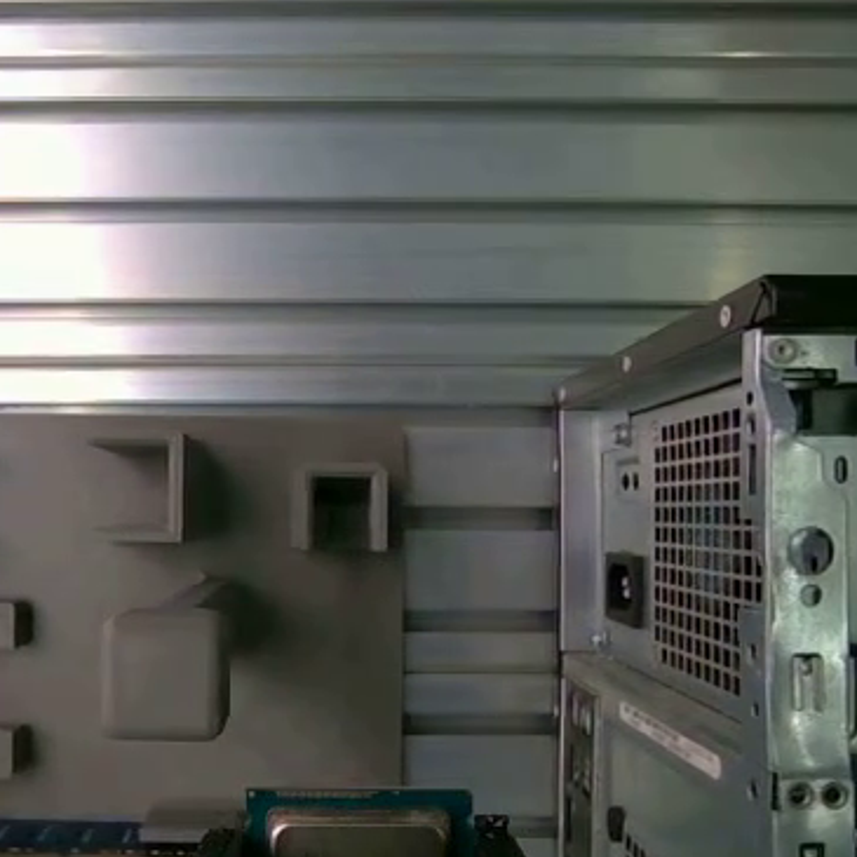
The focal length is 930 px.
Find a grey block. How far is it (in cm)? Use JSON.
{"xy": [167, 653], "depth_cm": 21.4}
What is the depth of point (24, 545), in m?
0.35
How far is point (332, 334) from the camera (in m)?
0.36
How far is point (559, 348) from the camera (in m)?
0.36
